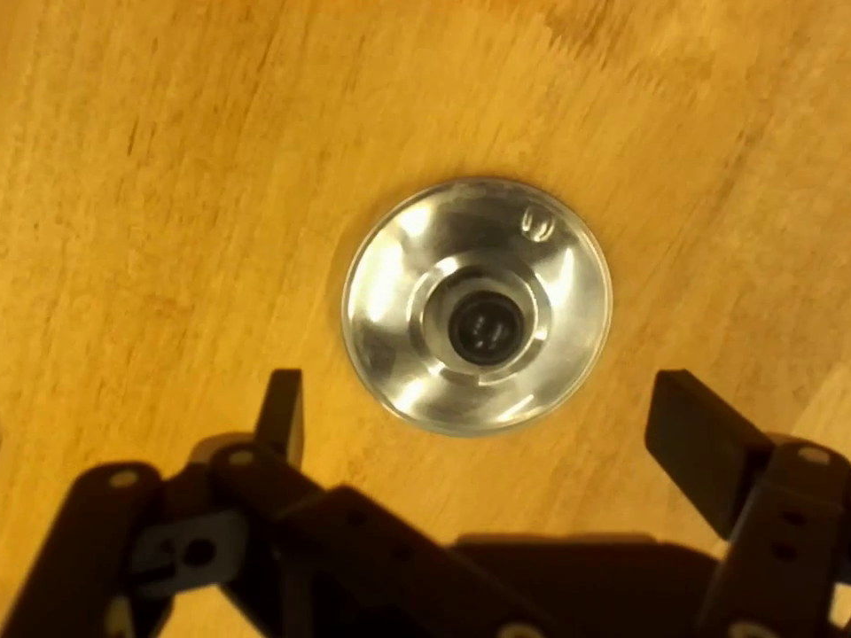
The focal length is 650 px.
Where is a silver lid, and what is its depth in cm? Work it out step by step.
Position in the image: (475, 306)
Opposite edges: (350, 356), (602, 255)
Apparent size = √((602 − 350)² + (356 − 255)²) = 271 px
Real size ≈ 9.4 cm
Distance from the camera = focal length × real size / apparent size = 650 × 9.4 / 271 = 22.5 cm
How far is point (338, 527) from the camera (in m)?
0.089
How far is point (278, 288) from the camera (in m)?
0.236
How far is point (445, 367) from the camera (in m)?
0.224
